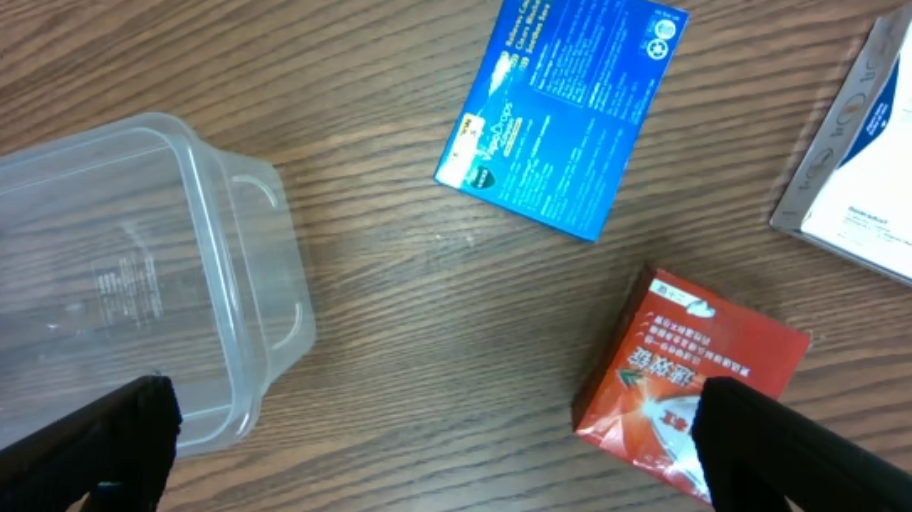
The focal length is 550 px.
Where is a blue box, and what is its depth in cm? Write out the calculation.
Position in the image: (585, 41)
Edges: (481, 65), (640, 127)
Apparent size = sqrt((640 - 481)^2 + (127 - 65)^2) = 171 px
Actual size: about 7.8 cm
Depth = focal length * actual size / apparent size = 550 * 7.8 / 171 = 25.1 cm
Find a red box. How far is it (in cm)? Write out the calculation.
Position in the image: (692, 338)
Edges: (642, 469), (728, 302)
Apparent size = sqrt((728 - 642)^2 + (469 - 302)^2) = 188 px
Actual size: about 8.5 cm
Depth = focal length * actual size / apparent size = 550 * 8.5 / 188 = 24.9 cm
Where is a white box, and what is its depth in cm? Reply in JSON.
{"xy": [875, 198], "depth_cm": 22.3}
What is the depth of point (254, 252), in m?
0.245
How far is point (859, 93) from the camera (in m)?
0.237
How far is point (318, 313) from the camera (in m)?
0.305
